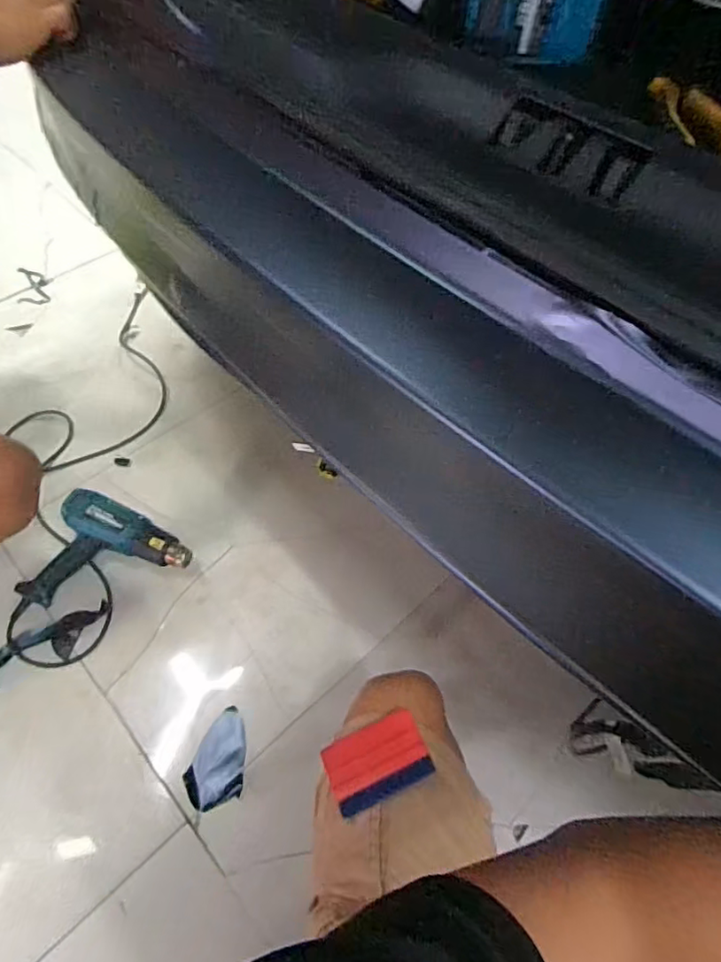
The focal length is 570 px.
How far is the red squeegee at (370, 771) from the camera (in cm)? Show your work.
Edges: (329, 787), (424, 742)
True size ~ 10.4 cm
Apparent size = sqrt((424 - 329)**2 + (787 - 742)**2) = 105 px
Distance from the camera = focal length * true size / apparent size = 570 * 10.4 / 105 = 56.5 cm
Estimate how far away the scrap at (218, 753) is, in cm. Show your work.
Edges: (243, 719), (194, 810)
True size ~ 15.1 cm
Apparent size = sqrt((243 - 194)**2 + (810 - 719)**2) = 103 px
Distance from the camera = focal length * true size / apparent size = 570 * 15.1 / 103 = 83.6 cm
